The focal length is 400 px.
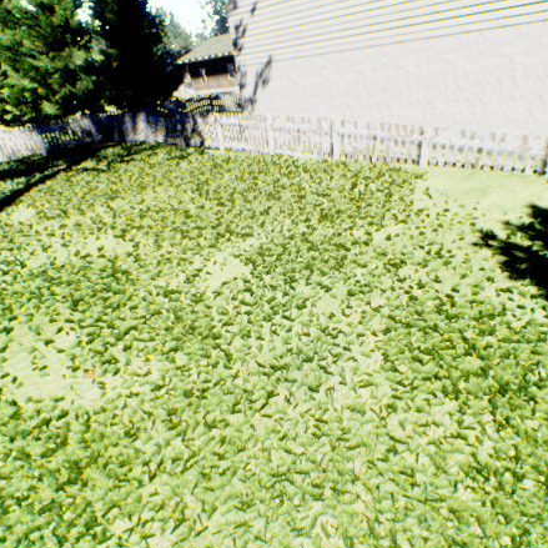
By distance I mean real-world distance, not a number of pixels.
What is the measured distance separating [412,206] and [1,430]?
6.65 metres

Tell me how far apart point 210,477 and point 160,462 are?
1.43ft

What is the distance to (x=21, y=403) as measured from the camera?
3942 mm

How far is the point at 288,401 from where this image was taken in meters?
3.57

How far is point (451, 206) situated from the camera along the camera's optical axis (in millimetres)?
7083

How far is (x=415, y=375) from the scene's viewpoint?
3602 millimetres

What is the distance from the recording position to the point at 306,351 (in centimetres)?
404

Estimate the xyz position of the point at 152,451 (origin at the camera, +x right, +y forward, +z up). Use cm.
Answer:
(-98, 325, -145)

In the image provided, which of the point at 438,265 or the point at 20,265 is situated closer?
the point at 438,265

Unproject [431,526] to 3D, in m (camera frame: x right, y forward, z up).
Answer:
(1.03, 2.52, -1.65)

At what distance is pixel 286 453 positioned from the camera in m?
3.16

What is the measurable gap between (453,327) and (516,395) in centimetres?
93

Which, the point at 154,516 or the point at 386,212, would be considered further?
the point at 386,212

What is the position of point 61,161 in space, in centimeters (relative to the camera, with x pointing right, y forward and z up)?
(-866, 1690, 458)

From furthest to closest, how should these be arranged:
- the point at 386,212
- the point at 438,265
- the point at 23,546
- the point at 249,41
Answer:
1. the point at 249,41
2. the point at 386,212
3. the point at 438,265
4. the point at 23,546

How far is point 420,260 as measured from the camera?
18.1 ft

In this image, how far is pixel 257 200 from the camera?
8.43 meters

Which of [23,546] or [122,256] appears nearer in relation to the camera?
[23,546]

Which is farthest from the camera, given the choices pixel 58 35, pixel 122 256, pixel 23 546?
pixel 58 35

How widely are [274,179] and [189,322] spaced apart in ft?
19.0

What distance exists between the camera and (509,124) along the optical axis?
373 inches

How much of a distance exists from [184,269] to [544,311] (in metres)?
4.66

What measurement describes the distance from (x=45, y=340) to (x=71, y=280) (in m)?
1.55
